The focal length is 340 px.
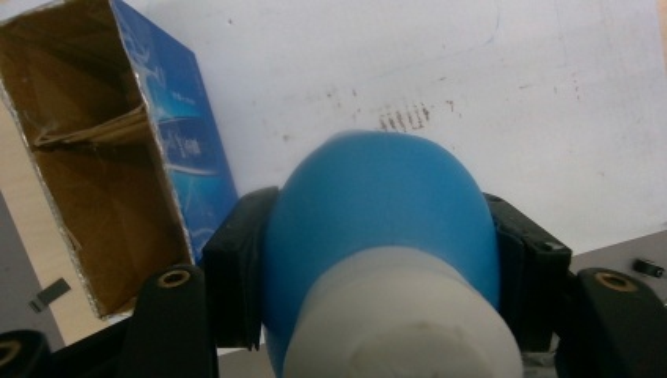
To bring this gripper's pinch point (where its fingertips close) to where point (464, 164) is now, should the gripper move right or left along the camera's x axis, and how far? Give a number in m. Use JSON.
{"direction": "right", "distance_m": 0.161}

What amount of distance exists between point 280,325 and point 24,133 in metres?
0.309

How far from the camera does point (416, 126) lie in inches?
17.19

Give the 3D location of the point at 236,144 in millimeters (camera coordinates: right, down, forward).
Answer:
(-123, -57, 433)

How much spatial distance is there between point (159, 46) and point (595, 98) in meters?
0.516

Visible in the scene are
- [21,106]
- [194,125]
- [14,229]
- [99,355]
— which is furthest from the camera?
[14,229]

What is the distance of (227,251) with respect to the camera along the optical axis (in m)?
0.073

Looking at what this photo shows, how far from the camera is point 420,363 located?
0.164 feet

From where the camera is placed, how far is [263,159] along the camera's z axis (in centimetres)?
43.7

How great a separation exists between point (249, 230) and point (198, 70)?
39.7 cm

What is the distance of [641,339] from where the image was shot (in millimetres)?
56

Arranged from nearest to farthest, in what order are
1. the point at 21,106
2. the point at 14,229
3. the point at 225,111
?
the point at 21,106 < the point at 225,111 < the point at 14,229

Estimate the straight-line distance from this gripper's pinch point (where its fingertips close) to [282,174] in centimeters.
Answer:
33.7

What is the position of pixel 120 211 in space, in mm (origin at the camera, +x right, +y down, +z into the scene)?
(-219, 23, 348)

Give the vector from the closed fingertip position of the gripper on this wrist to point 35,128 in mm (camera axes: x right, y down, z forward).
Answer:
(-254, -57, 164)

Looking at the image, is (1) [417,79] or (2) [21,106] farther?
(1) [417,79]

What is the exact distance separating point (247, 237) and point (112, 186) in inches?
13.25

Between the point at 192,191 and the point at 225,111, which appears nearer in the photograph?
the point at 192,191

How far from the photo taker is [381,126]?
17.15 inches

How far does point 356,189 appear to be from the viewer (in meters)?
0.079

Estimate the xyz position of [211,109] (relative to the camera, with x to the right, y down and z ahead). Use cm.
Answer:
(-15.2, -9.9, 42.4)

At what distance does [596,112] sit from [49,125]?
1.989ft

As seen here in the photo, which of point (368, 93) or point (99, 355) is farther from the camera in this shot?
point (368, 93)

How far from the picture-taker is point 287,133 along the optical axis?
1.423 feet

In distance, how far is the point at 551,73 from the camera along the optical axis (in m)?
0.432

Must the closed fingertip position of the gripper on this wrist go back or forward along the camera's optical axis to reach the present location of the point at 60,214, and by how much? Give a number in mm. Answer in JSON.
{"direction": "forward", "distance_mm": 163}

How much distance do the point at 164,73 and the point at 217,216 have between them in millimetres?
145
